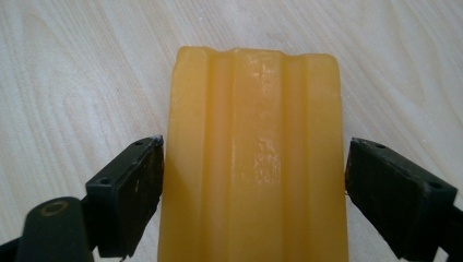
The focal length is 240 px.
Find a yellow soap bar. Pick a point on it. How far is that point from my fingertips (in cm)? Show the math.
Where the fingertips would meet: at (249, 144), depth: about 11.2 cm
Yellow soap bar: at (254, 199), depth: about 9.0 cm
Forward = object depth - fingertip depth = 9.0 - 11.2 = -2.2 cm
Right of the fingertips: about 0.0 cm
Down from the fingertips: about 1.9 cm
Total distance = sqrt(forward^2 + right^2 + down^2) = sqrt((-2.2)^2 + 0.0^2 + 1.9^2) = 2.9 cm
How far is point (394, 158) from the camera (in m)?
0.072
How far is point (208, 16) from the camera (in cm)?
13.5
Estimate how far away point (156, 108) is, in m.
0.125
